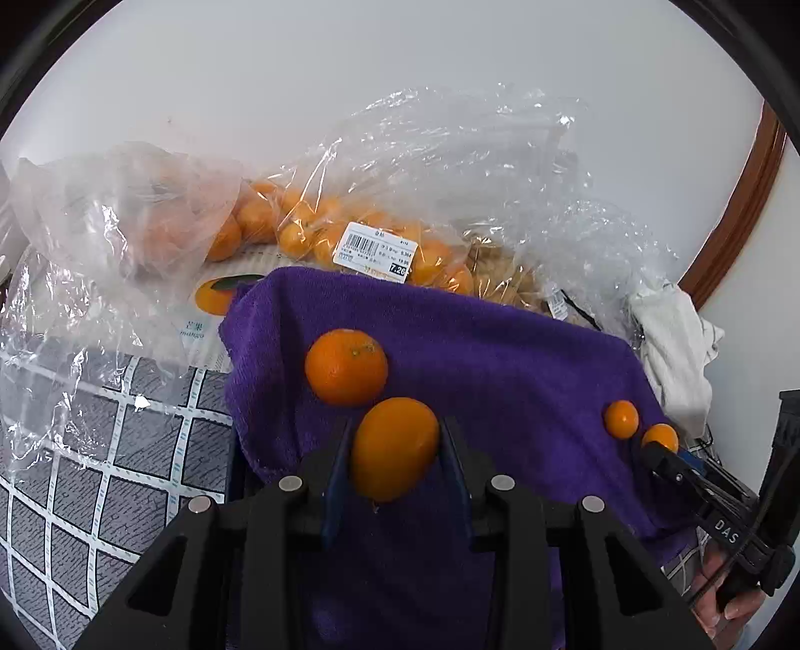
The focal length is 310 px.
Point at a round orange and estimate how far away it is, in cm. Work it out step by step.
Pixel: (345, 366)
Edge pixels: (304, 362), (388, 373)
Size in pixels = √((388 − 304)² + (373 − 362)²) = 85 px
True size ≈ 4.2 cm
Depth = focal length × true size ÷ size in pixels = 310 × 4.2 ÷ 85 = 15.3 cm
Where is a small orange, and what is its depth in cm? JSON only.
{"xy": [621, 419], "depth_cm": 19.4}
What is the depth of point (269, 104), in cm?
20.1
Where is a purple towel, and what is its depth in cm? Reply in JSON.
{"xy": [500, 360], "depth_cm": 21.5}
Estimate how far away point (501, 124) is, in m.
0.224
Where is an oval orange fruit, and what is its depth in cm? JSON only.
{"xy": [394, 450], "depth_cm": 10.1}
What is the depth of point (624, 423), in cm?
19.2
